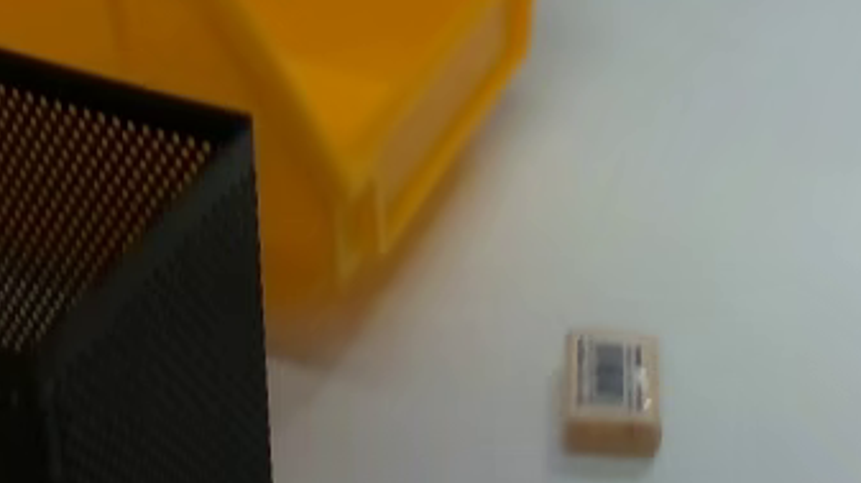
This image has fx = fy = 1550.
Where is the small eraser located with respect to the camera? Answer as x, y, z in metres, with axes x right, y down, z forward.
(0.037, 0.043, 0.367)
